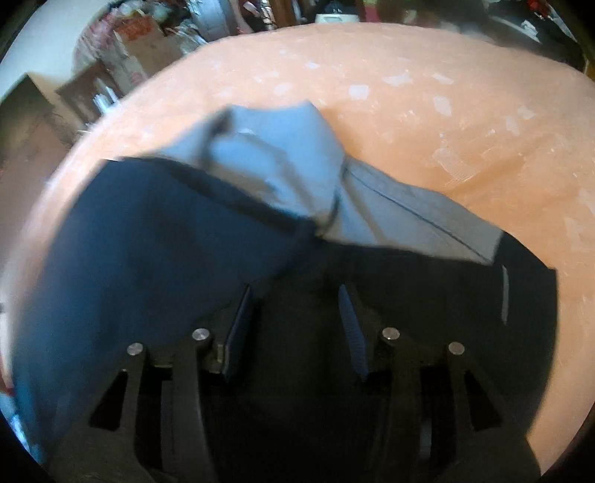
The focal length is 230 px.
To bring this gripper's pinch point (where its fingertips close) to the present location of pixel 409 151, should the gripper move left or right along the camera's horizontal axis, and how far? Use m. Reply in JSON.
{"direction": "right", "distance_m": 0.101}

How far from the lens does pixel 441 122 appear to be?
0.195 m

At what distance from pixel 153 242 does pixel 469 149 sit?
0.280 meters

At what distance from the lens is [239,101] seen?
27.1 cm

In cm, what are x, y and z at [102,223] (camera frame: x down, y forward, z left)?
(-1.7, 12.4, 13.9)

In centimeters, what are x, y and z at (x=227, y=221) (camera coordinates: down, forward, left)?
(-1.5, 13.3, 4.1)

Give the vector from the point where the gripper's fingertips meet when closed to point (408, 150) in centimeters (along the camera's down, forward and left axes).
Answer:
(-12.5, 5.5, -10.0)

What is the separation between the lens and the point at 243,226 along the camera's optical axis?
5.18 inches

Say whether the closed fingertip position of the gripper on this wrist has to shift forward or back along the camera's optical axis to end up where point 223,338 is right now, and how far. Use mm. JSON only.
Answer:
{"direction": "back", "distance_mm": 50}

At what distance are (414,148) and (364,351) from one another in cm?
18.7

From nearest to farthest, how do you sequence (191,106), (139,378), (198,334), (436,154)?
(139,378)
(198,334)
(436,154)
(191,106)

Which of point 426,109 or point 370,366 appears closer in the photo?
point 370,366

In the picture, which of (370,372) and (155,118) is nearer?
(370,372)

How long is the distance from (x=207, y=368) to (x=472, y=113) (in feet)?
1.161

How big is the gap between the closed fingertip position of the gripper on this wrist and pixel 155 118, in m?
0.409

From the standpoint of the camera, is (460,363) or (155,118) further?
(155,118)

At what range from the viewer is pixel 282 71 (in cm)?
30.5

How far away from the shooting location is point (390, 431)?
43 mm

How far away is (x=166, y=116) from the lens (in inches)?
11.94

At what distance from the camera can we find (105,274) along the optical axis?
11.1 centimetres

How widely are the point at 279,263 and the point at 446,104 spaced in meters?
0.288

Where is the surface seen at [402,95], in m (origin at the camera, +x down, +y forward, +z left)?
(-0.189, 0.225, -0.131)

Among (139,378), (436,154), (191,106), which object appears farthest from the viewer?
(191,106)

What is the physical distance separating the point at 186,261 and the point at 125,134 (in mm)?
398

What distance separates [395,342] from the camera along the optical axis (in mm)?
77

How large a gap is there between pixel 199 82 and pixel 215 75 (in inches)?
1.48

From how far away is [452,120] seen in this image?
194mm
